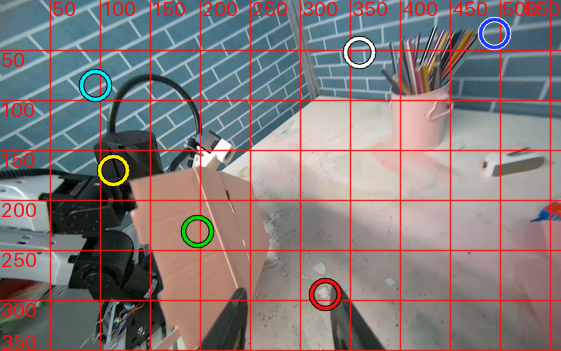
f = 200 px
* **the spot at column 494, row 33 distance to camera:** 14.3 inches
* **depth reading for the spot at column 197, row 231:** 5.0 inches
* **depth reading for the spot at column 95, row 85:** 19.4 inches
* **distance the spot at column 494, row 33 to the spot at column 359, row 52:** 12.0 inches
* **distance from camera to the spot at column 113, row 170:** 11.0 inches
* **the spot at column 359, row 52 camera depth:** 23.6 inches
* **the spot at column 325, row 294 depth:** 11.5 inches
